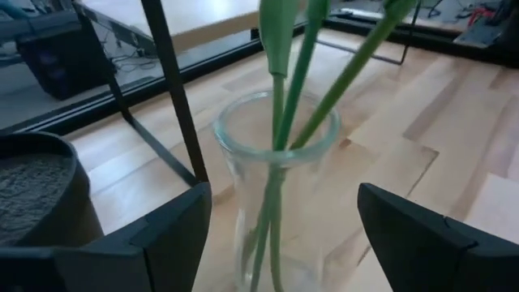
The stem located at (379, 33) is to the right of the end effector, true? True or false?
True.
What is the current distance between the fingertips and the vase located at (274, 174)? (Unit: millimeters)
11
